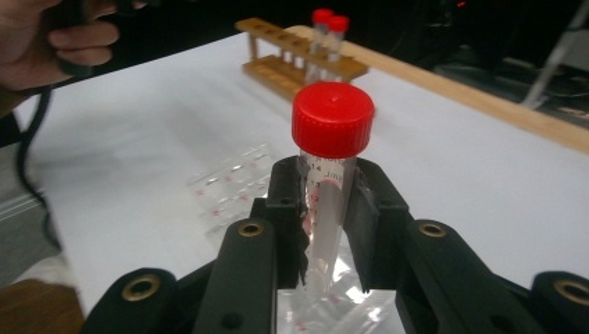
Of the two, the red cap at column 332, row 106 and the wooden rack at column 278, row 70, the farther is the wooden rack.
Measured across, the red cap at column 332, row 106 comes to 1.6 cm.
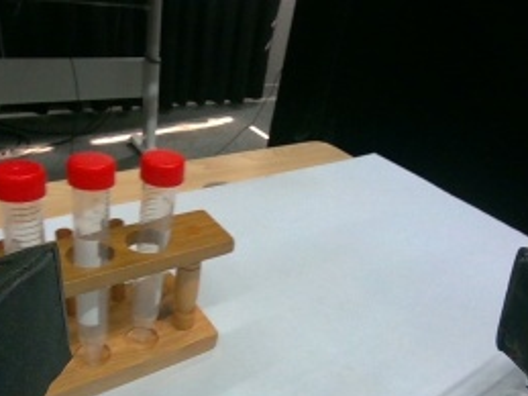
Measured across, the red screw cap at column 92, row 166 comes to 2.0 cm.
